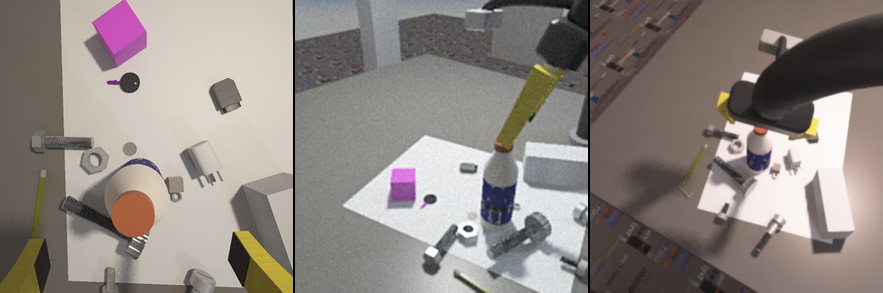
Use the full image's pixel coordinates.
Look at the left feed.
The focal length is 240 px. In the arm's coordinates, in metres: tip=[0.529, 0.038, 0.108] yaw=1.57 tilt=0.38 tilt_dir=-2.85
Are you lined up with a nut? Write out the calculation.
Nut: at (178, 199)
Spot straight below the gripper: (140, 235)
Offset right in the image ≈ 0.046 m
Offset up in the image ≈ -0.015 m (measured in the arm's xy plane; from this camera angle, the point appears above the landing spot)
Image right, in the arm's axes = (cos(yaw), sin(yaw)) = (cos(1.57), sin(1.57)) = (0.001, 1.000)
Image up, in the arm's axes = (-sin(yaw), cos(yaw)) = (-1.000, 0.001)
Move = offset right · image right + offset up · image up = 0.046 · (0.001, 1.000) + (-0.015) · (-1.000, 0.001) = (0.015, 0.046) m
Target = tip + move = (0.529, 0.038) + (0.015, 0.046) = (0.544, 0.084) m
Length of the move = √(0.015² + 0.046²) = 0.048 m
Lined up (within 0.02 m)? 0.048 ≥ 0.02, so no
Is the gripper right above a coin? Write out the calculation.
Coin: at (130, 148)
Spot straight below the gripper: (140, 235)
Offset right in the image ≈ -0.016 m
Offset up in the image ≈ 0.056 m
Image right, in the arm's axes = (cos(yaw), sin(yaw)) = (cos(1.57), sin(1.57)) = (0.001, 1.000)
Image up, in the arm's axes = (-sin(yaw), cos(yaw)) = (-1.000, 0.001)
Move = offset right · image right + offset up · image up = -0.016 · (0.001, 1.000) + 0.056 · (-1.000, 0.001) = (-0.056, -0.016) m
Target = tip + move = (0.529, 0.038) + (-0.056, -0.016) = (0.473, 0.022) m
Length of the move = √((-0.056)² + (-0.016)²) = 0.058 m
Lined up (within 0.02 m)? 0.058 ≥ 0.02, so no
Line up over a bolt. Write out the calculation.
Bolt: at (107, 223)
Spot straight below the gripper: (140, 235)
Offset right in the image ≈ -0.048 m
Offset up in the image ≈ -0.040 m (measured in the arm's xy plane; from this camera angle, the point appears above the landing spot)
Image right, in the arm's axes = (cos(yaw), sin(yaw)) = (cos(1.57), sin(1.57)) = (0.001, 1.000)
Image up, in the arm's axes = (-sin(yaw), cos(yaw)) = (-1.000, 0.001)
Move = offset right · image right + offset up · image up = -0.048 · (0.001, 1.000) + (-0.040) · (-1.000, 0.001) = (0.040, -0.048) m
Target = tip + move = (0.529, 0.038) + (0.040, -0.048) = (0.569, -0.010) m
Length of the move = √(0.040² + (-0.048)²) = 0.062 m
Lined up before moving (within 0.02 m)? 0.062 ≥ 0.02, so no
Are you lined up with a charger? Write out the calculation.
Charger: at (205, 160)
Spot straight below the gripper: (140, 235)
Offset right in the image ≈ 0.077 m
Offset up in the image ≈ 0.039 m
Image right, in the arm's axes = (cos(yaw), sin(yaw)) = (cos(1.57), sin(1.57)) = (0.001, 1.000)
Image up, in the arm's axes = (-sin(yaw), cos(yaw)) = (-1.000, 0.001)
Move = offset right · image right + offset up · image up = 0.077 · (0.001, 1.000) + 0.039 · (-1.000, 0.001) = (-0.039, 0.077) m
Target = tip + move = (0.529, 0.038) + (-0.039, 0.077) = (0.490, 0.115) m
Length of the move = √((-0.039)² + 0.077²) = 0.086 m
Lined up (within 0.02 m)? 0.086 ≥ 0.02, so no
